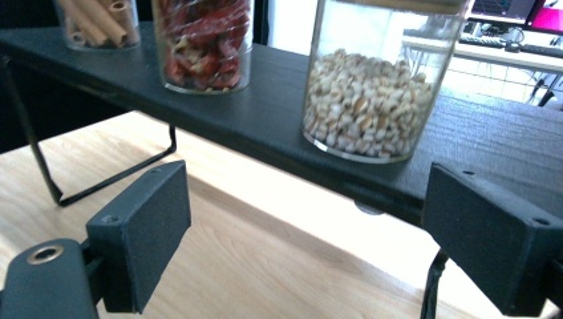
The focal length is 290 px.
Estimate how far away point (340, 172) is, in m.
0.133
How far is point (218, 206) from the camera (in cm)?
41.6
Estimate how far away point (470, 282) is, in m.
0.345
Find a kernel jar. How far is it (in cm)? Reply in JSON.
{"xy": [381, 48], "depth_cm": 12.1}
